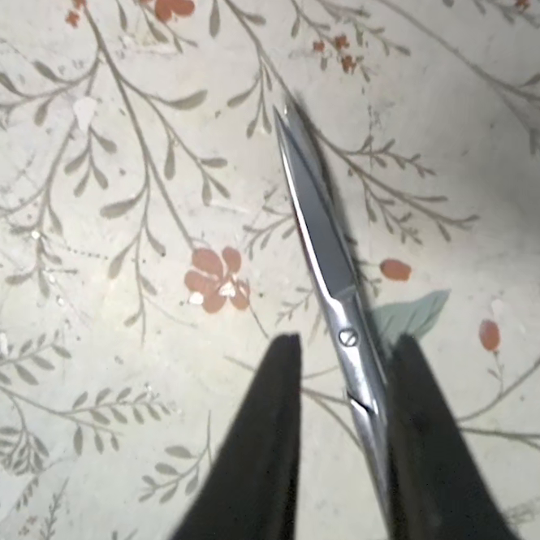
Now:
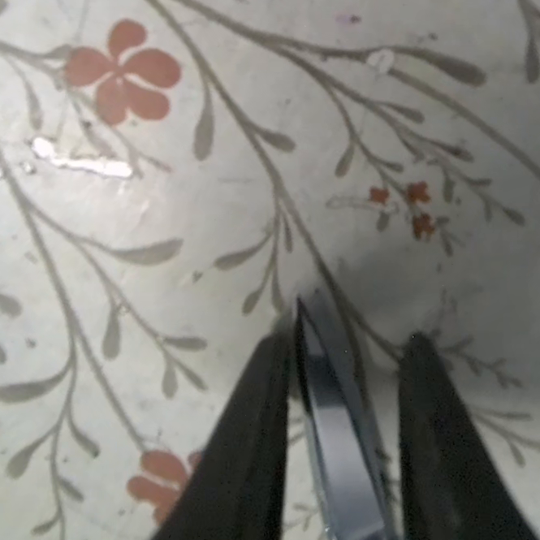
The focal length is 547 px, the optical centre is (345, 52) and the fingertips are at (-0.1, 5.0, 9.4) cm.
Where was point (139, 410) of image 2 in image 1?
[188, 217]
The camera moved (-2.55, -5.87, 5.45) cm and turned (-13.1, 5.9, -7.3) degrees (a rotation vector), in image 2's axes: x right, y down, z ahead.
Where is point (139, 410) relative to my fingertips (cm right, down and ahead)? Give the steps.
Same point in image 1: (188, 217)
Lens distortion: small
Without the rotation = (188, 217) rotated by (13.1, -5.9, 7.3) degrees = (120, 66)
Shift in y = 66 - 410 = -344 px
Pixels from centre = 66 - 52 = 14 px
Depth = (focal length * move down - pixels from centre * move ahead) / shift = (547 * (-5.87) - 14 * 5.45) / (-344) = (-3210.89 - 76.3) / (-344) = -3287.19 / (-344) = 9.6 cm
Right of the camera ≈ -3.6 cm
Down from the camera ≈ 5.9 cm
Offset = (right, down, depth) - fingertips = (-3.6, 5.9, 9.6) - (-0.1, 5.0, 9.4) = (-3.5, 0.9, 0.2) cm
Between the fingers? maybe
